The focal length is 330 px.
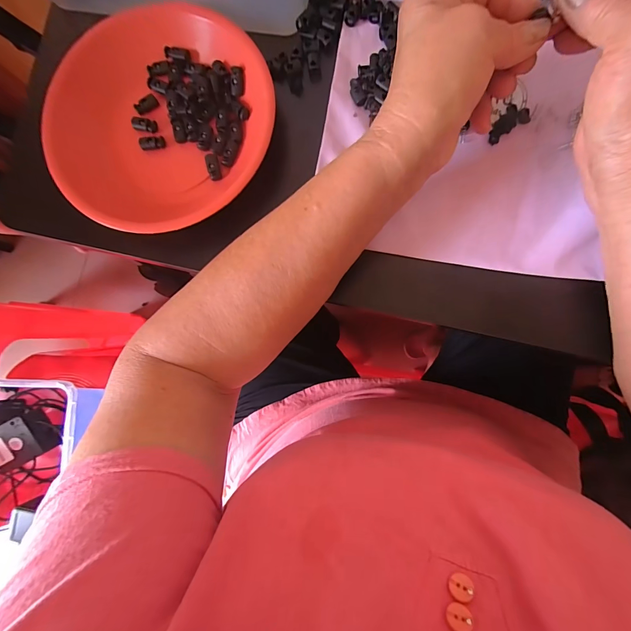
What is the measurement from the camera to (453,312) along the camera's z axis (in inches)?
10.52

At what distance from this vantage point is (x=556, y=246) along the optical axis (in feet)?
0.83

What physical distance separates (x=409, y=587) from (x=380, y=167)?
0.23 meters

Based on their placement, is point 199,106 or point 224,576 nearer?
point 224,576

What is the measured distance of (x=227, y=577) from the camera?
15.1 centimetres

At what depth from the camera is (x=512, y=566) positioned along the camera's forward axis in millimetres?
156

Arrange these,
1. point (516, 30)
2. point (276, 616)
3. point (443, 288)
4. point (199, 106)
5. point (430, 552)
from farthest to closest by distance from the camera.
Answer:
1. point (199, 106)
2. point (443, 288)
3. point (516, 30)
4. point (430, 552)
5. point (276, 616)

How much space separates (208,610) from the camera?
137mm

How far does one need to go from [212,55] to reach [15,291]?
145.4 centimetres

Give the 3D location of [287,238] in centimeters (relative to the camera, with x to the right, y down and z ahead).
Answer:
(-1.7, -4.9, 22.0)

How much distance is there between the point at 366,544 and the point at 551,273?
0.23m

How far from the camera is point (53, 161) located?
0.970ft

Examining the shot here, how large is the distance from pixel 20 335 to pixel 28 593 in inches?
32.27

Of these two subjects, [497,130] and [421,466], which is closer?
[421,466]

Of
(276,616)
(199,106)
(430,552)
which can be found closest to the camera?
(276,616)

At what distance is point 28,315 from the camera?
2.524ft

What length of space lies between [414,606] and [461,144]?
12.51 inches

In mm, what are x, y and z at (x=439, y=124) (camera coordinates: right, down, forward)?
(71, -108, 192)

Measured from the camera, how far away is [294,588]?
148mm

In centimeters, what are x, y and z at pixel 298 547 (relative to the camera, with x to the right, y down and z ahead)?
(-0.8, 12.0, 16.3)

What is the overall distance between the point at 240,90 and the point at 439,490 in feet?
1.14

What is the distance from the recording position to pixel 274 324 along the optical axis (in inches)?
9.21

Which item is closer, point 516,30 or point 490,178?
point 516,30
